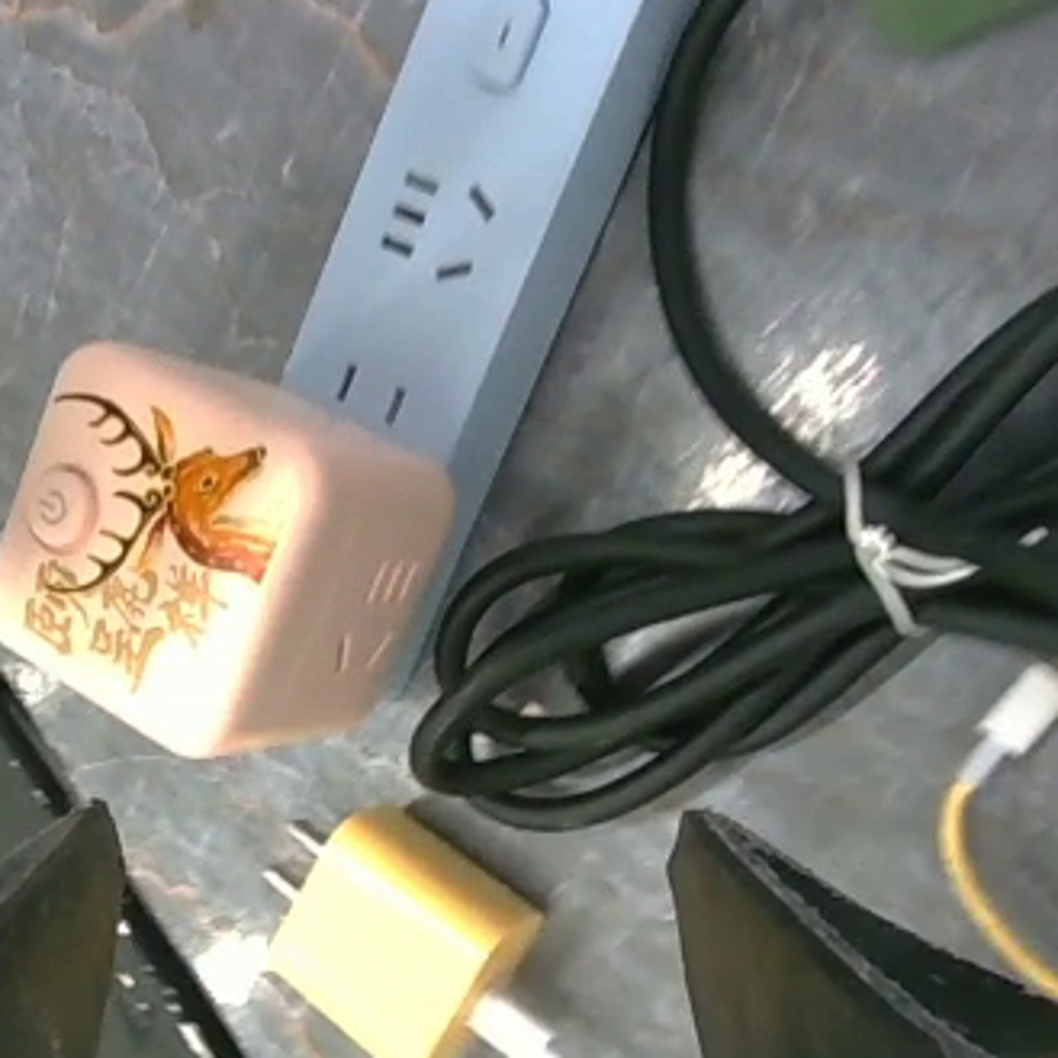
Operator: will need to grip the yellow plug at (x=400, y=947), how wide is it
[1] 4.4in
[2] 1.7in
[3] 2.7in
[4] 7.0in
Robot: [2] 1.7in
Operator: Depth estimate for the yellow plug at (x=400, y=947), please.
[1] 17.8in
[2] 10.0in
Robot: [2] 10.0in
